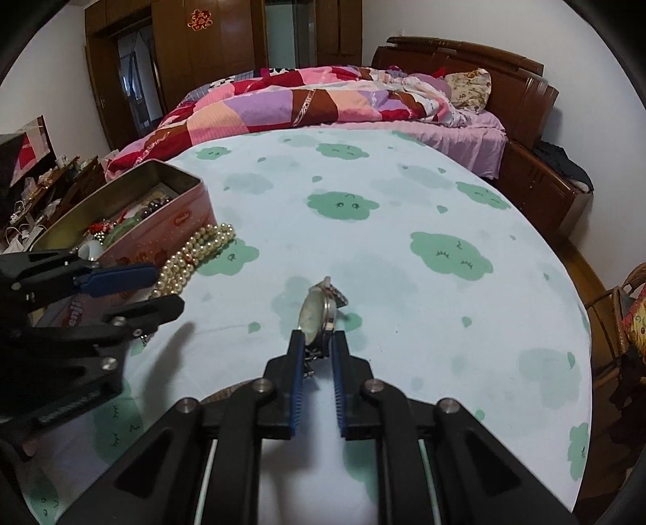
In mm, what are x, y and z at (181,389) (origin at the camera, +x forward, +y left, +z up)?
(119, 79, -67)

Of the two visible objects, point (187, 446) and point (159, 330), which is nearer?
point (187, 446)

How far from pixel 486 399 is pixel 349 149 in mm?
310

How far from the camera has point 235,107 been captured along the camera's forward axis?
2.348 feet

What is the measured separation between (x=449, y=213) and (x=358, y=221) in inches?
3.67

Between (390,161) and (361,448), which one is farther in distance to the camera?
(390,161)

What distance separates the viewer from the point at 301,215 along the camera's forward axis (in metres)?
0.214

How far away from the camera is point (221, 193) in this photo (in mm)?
248

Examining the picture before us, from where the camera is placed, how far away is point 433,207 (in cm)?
21.2

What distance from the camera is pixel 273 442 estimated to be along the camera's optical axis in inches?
3.99

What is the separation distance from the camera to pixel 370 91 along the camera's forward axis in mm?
895

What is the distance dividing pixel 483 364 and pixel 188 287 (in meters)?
0.207

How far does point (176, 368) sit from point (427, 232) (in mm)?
213

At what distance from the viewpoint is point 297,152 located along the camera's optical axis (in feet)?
0.975

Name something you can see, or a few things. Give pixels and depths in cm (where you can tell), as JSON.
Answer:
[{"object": "pearls", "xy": [198, 253], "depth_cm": 18.3}, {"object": "box", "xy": [170, 219], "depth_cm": 16.7}, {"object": "cluttered shelf", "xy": [36, 189]}, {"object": "patchwork quilt", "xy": [302, 105], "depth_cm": 76.7}, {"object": "silver wristwatch", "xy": [321, 313], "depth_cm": 12.4}]

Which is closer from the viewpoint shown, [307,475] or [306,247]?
[307,475]

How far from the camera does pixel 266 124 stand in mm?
756

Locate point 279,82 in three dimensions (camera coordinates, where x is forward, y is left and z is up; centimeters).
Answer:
(88.8, 16.6, 90.3)
